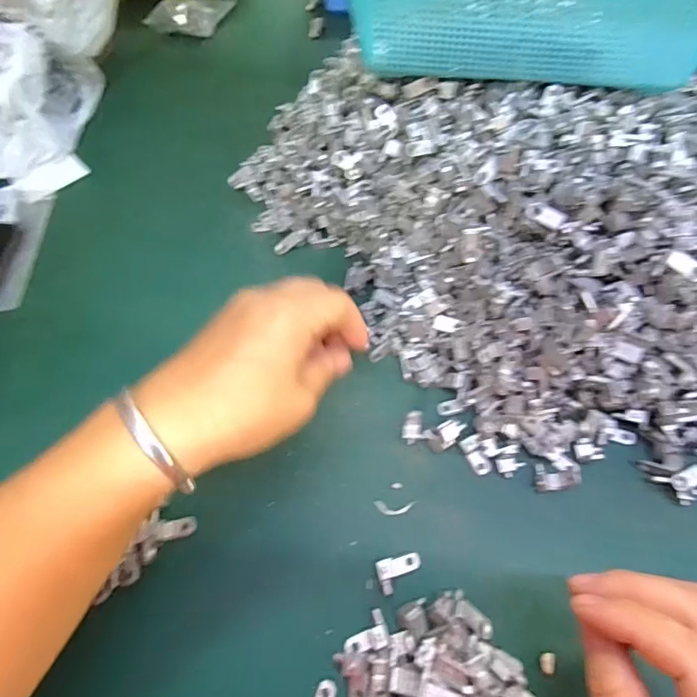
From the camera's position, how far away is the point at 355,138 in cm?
33.8

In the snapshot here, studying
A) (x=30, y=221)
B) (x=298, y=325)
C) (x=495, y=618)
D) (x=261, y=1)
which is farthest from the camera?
(x=261, y=1)

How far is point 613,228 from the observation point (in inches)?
10.53

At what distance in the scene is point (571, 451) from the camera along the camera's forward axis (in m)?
0.300

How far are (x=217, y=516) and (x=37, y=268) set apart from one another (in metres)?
0.252

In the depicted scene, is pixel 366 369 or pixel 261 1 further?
pixel 261 1

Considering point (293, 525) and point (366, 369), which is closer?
point (293, 525)

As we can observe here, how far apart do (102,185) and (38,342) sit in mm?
155

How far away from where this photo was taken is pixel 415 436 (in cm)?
30.8

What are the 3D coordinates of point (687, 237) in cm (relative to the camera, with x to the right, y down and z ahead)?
(19.7, -6.4, 25.3)

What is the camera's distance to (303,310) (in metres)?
0.227

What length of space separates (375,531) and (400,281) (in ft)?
0.552

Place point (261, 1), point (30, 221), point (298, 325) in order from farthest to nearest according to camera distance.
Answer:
1. point (261, 1)
2. point (30, 221)
3. point (298, 325)

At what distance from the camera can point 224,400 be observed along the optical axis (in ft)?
0.684

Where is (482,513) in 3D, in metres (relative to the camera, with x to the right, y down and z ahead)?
(0.084, 0.100, 0.294)

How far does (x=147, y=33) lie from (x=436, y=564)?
577 mm

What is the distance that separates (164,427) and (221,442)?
0.076 ft

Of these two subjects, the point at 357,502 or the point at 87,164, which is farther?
the point at 87,164

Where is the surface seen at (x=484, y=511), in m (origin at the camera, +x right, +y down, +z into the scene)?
(0.085, 0.099, 0.294)

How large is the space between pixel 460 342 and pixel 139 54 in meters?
0.465

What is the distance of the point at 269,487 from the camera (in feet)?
1.026

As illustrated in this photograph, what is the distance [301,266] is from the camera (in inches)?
15.18

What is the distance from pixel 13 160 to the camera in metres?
0.422
